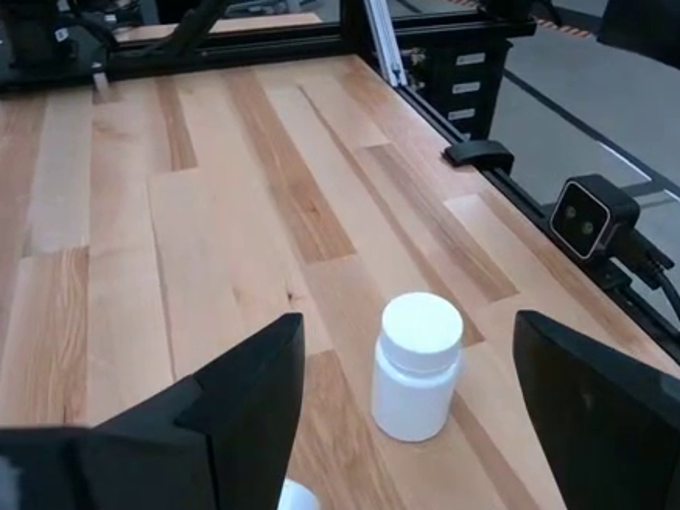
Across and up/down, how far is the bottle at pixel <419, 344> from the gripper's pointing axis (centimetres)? Move 1.1 cm to the right and 5.5 cm down.
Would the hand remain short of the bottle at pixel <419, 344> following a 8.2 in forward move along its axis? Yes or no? No.
